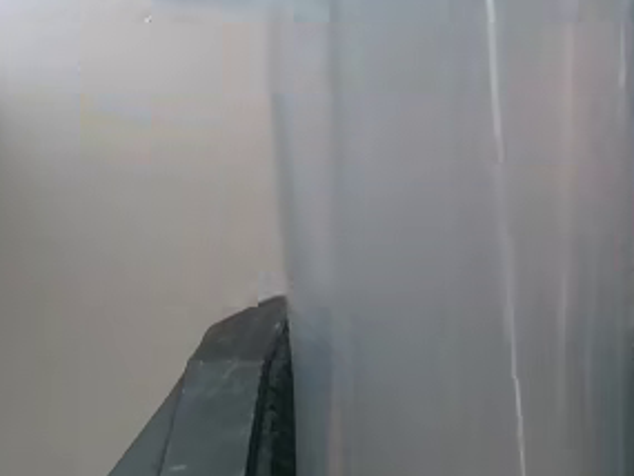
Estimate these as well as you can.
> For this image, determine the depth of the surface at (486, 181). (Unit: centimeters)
about 7.5 cm
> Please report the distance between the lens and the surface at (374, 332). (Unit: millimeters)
about 78 mm
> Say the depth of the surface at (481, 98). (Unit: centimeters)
about 7.5 cm
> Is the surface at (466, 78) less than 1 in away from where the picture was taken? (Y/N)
N
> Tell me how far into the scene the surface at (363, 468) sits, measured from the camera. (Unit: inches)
about 3.1 in
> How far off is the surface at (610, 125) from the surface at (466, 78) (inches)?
about 0.5 in
